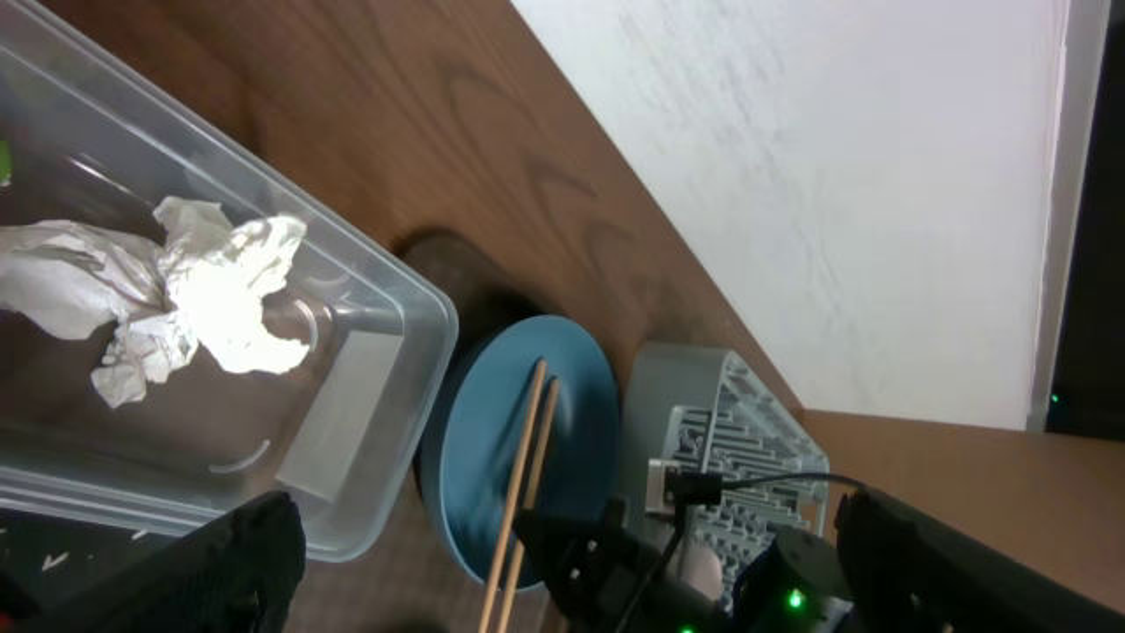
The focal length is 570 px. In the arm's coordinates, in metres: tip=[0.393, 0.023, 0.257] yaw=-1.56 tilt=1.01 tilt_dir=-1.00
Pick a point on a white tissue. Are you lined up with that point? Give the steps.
White tissue: at (88, 275)
Going straight down, the gripper lands at: (93, 391)
Error right in the picture ≈ -0.010 m
Error up in the picture ≈ 0.049 m
Picture right, in the arm's axes = (cos(yaw), sin(yaw)) = (cos(-1.56), sin(-1.56)) = (0.011, -1.000)
Picture up, in the arm's axes = (-sin(yaw), cos(yaw)) = (1.000, 0.011)
Move = error right · picture right + error up · picture up = -0.010 · (0.011, -1.000) + 0.049 · (1.000, 0.011) = (0.049, 0.011) m
Target = tip + move = (0.393, 0.023) + (0.049, 0.011) = (0.442, 0.034) m
Distance to move = √(0.049² + 0.011²) = 0.050 m
Lined up (within 0.02 m)? 0.050 ≥ 0.02, so no
